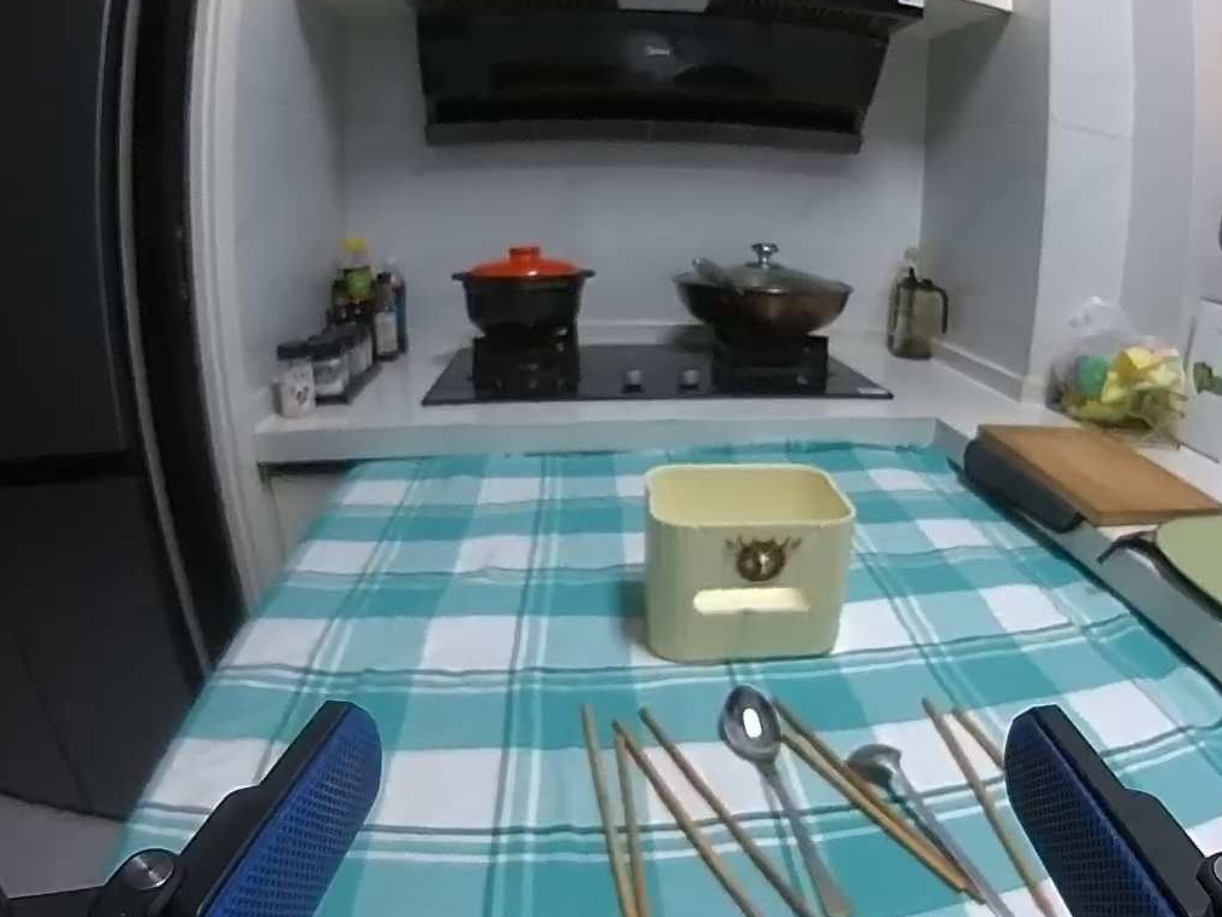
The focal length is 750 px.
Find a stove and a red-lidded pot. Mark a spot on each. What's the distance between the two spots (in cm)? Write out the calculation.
Stove: pixel (496, 370), depth ~ 118.8 cm
Red-lidded pot: pixel (523, 294), depth ~ 117.1 cm
Gap in the image plane ~ 13.1 cm
Depth gap = 118.8 - 117.1 = 1.7 cm
Distance = sqrt(gap in the image plane**2 + depth gap**2) = sqrt(13.1**2 + 1.7**2) = 13.2 cm
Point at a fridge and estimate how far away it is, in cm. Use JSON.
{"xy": [99, 665], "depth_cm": 96.8}
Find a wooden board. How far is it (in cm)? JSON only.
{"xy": [1114, 485], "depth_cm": 77.8}
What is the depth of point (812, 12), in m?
1.119
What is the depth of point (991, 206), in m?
1.251
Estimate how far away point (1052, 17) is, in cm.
95.6
